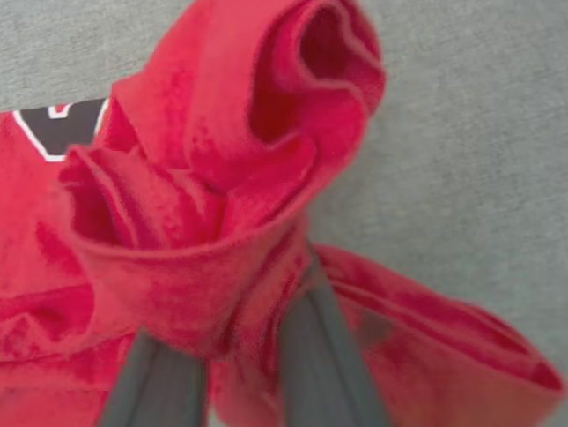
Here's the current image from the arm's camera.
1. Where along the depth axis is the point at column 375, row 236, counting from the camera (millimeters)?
161 mm
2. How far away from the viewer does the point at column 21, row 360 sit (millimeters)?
143 mm
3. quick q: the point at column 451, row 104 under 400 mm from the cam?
yep
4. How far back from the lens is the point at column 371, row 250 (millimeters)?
161 mm
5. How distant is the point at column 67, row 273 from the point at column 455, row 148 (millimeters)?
144 mm
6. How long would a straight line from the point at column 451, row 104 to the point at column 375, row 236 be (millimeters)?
56 mm
